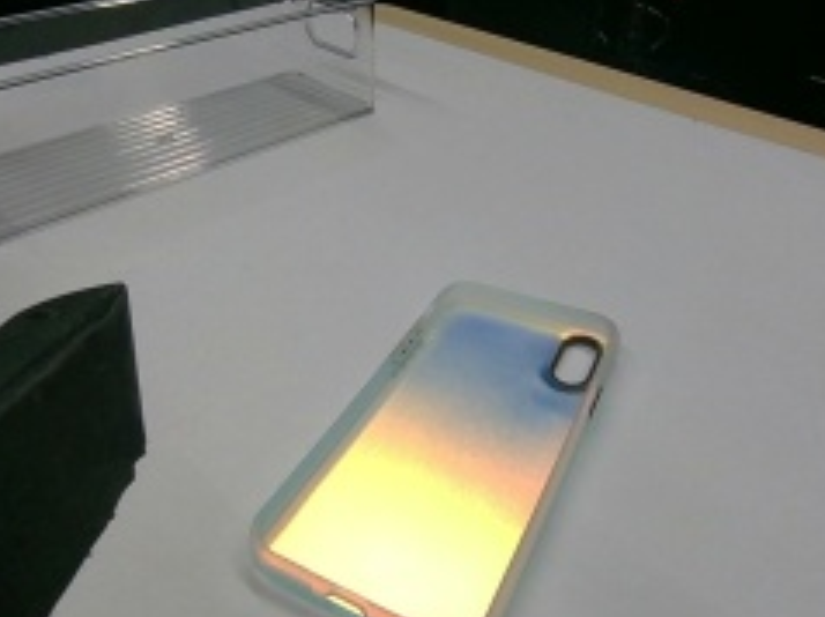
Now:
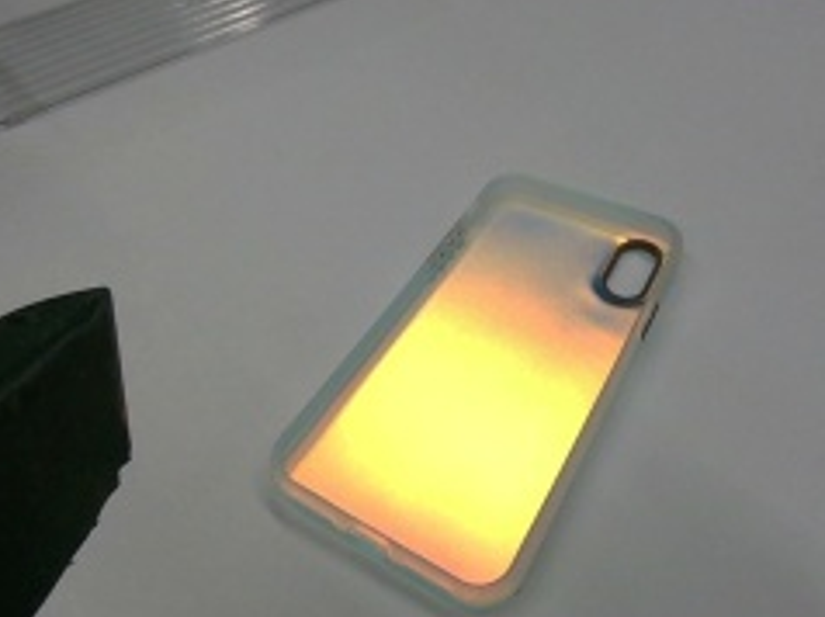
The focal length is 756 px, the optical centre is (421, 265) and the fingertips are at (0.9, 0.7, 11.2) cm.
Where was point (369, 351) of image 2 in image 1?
[338, 437]
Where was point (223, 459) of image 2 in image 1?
[202, 537]
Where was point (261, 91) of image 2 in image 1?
[228, 216]
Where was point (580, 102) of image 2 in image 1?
[520, 222]
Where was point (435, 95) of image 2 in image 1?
[388, 218]
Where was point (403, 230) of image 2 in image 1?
[365, 332]
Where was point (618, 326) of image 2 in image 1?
[567, 408]
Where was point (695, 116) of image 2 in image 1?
[622, 233]
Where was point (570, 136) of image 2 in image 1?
[513, 251]
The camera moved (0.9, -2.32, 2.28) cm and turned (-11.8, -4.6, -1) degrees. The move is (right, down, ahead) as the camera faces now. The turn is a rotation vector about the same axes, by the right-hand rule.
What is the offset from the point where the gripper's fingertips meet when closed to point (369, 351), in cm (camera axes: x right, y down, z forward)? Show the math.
Same point in image 1: (338, 437)
Lens distortion: small
With the camera's turn undone = (338, 437) rotated by (11.8, 4.6, 1) degrees = (399, 277)
Shift in y = 277 - 351 = -74 px
Pixels from centre = 277 - 265 = 12 px
Depth = (focal length * move down - pixels from centre * move ahead) / shift = (756 * (-2.32) - 12 * 2.28) / (-74) = (-1753.92 - 27.36) / (-74) = -1781.28 / (-74) = 24.1 cm
Right of the camera = (x - centre x) * depth / focal length = (369 - 421) * 24.1 / 756 = -1.7 cm
Down from the camera = (y - centre y) * depth / focal length = (351 - 265) * 24.1 / 756 = 2.7 cm
From the fingertips = (right, down, depth) - fingertips = (-1.7, 2.7, 24.1) - (0.9, 0.7, 11.2) = (-2.6, 2.0, 12.9) cm
Between the fingers? no
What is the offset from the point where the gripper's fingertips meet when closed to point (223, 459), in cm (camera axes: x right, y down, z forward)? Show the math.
Same point in image 1: (202, 537)
Lens distortion: small
With the camera's turn undone = (202, 537) rotated by (11.8, 4.6, 1) degrees = (273, 365)
Shift in y = 365 - 459 = -94 px
Pixels from centre = 365 - 265 = 100 px
Depth = (focal length * move down - pixels from centre * move ahead) / shift = (756 * (-2.32) - 100 * 2.28) / (-94) = (-1753.92 - 228) / (-94) = -1981.92 / (-94) = 21.1 cm
Right of the camera = (x - centre x) * depth / focal length = (223 - 421) * 21.1 / 756 = -5.5 cm
Down from the camera = (y - centre y) * depth / focal length = (459 - 265) * 21.1 / 756 = 5.4 cm
From the fingertips = (right, down, depth) - fingertips = (-5.5, 5.4, 21.1) - (0.9, 0.7, 11.2) = (-6.4, 4.7, 9.9) cm
Between the fingers? no
